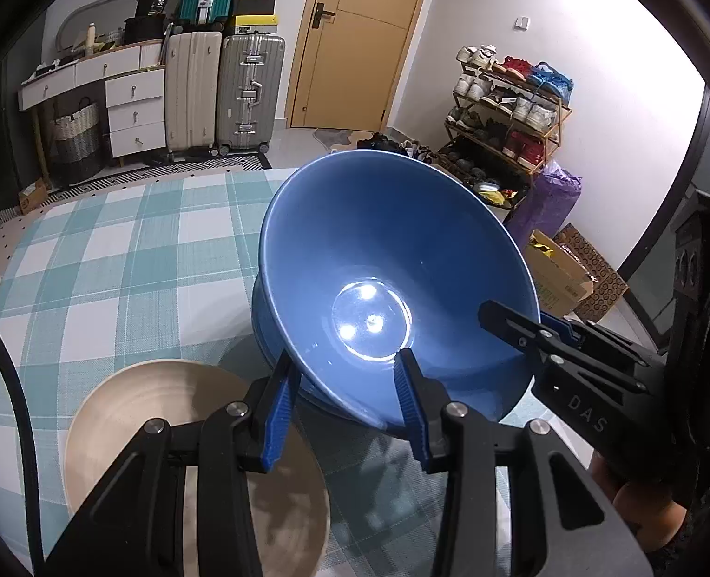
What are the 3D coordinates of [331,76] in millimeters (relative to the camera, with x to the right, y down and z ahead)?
(-207, -1957, 2102)

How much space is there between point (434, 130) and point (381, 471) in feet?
8.865

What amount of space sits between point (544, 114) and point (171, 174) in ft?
7.648

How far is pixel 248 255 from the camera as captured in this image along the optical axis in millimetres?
394

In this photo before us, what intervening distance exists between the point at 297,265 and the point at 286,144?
7.676ft

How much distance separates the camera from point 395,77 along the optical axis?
7.669ft

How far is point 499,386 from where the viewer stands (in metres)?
0.146

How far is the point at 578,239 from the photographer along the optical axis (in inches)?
55.86

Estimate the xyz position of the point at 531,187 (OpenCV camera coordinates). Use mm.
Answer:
(1047, -581, 1371)

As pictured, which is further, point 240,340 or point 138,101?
point 138,101

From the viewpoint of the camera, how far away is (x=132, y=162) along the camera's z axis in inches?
56.91

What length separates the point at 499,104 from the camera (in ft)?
4.368

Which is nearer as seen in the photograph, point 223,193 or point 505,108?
point 223,193

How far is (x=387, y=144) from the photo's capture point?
2.132 meters

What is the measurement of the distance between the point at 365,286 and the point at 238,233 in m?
0.295

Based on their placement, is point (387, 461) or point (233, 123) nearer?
point (387, 461)

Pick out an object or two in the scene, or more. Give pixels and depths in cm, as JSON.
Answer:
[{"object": "beige plate", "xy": [153, 393], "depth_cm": 20.2}, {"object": "checked tablecloth", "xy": [122, 268], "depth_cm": 31.5}]

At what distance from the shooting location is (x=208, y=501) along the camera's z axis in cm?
4.5
